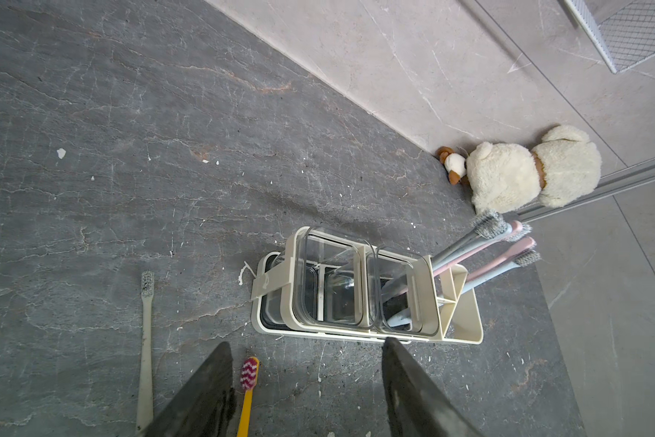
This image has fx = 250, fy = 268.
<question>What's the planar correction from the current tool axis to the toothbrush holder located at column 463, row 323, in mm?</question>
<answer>180 millimetres right / 150 millimetres down</answer>
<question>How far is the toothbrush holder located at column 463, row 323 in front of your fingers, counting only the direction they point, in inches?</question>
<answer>5.7 inches</answer>
